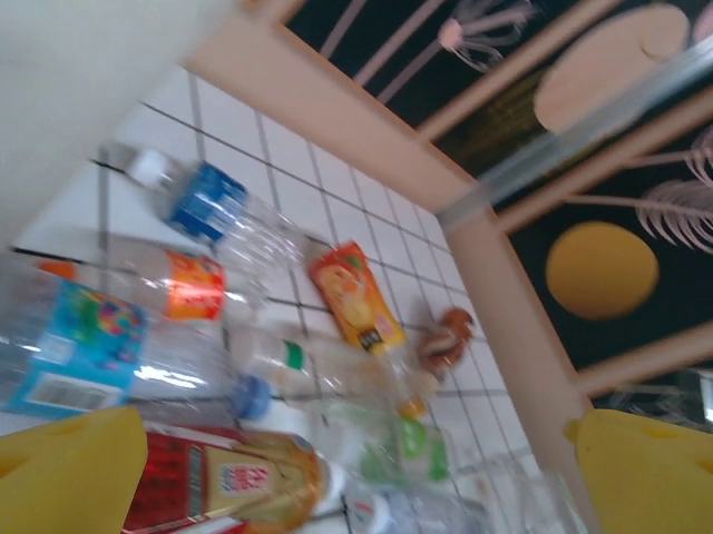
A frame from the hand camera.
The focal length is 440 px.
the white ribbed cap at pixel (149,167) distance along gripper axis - 27.8cm.
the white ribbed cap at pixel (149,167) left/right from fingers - 16.5cm to the left.
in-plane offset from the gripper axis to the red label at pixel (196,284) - 11.4cm to the left; 7.5cm down.
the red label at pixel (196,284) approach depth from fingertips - 20.3cm.
